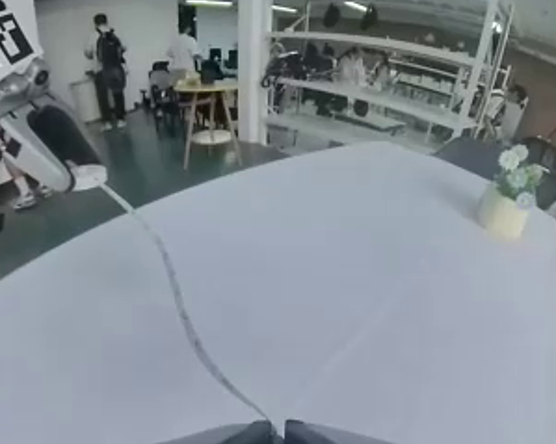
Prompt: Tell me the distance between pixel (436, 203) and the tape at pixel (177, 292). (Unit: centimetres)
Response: Around 56.9 cm.

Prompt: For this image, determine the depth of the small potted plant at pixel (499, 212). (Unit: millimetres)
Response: Around 472 mm.

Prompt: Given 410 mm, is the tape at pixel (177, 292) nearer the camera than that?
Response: Yes.

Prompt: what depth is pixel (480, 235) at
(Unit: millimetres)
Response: Around 500 mm.

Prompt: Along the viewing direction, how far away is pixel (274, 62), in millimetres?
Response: Around 2876 mm.

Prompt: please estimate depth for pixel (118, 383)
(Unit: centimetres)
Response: Around 21.7 cm.

